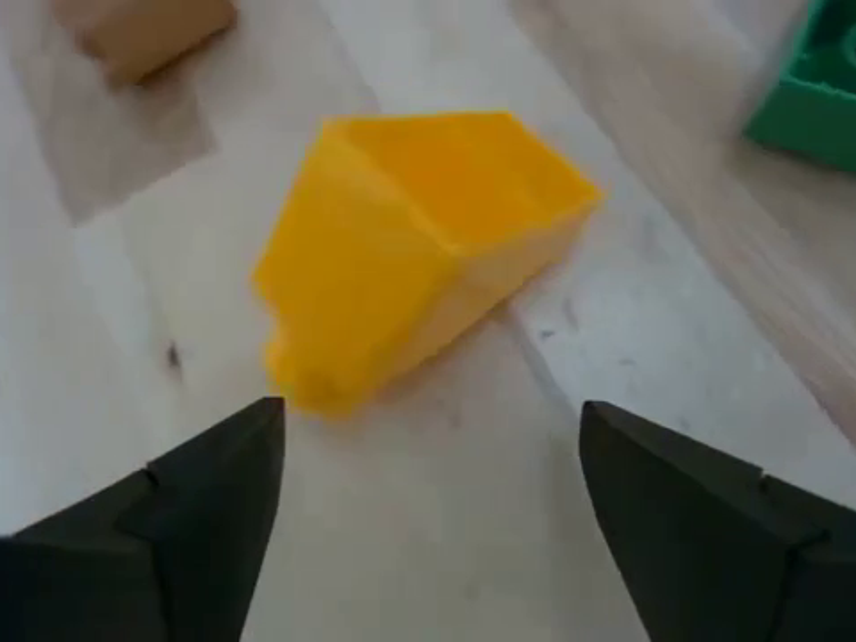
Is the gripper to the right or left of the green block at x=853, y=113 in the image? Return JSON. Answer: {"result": "left"}
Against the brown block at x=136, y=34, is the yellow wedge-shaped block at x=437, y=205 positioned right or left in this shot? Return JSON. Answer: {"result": "right"}
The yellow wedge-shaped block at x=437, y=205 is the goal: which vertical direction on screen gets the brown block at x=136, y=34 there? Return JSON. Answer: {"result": "down"}
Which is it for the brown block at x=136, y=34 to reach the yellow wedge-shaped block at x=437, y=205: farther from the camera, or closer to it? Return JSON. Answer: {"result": "closer"}
